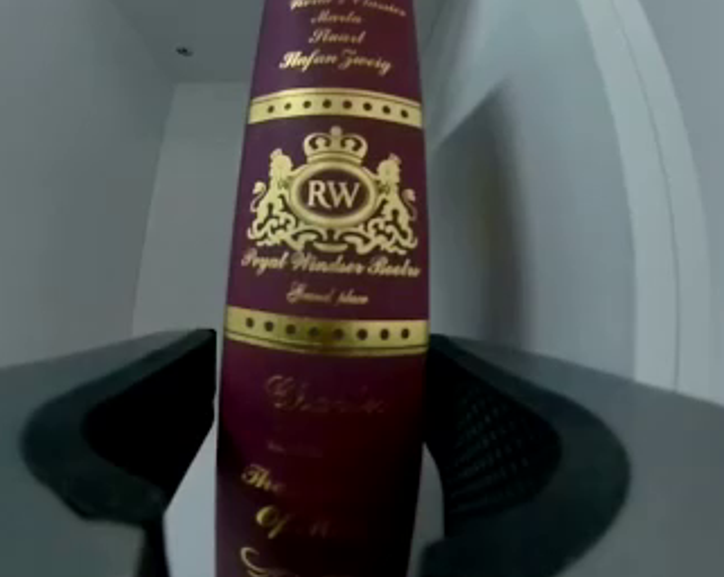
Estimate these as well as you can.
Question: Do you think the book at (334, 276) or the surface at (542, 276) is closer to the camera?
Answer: the book at (334, 276)

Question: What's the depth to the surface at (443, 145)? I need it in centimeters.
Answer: approx. 20.0 cm

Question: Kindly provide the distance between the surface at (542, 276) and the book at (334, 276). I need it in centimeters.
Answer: approx. 8.4 cm

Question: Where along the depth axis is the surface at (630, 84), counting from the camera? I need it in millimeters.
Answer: approx. 71 mm

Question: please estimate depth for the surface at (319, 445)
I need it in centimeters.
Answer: approx. 5.8 cm

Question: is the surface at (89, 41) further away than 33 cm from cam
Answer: nope

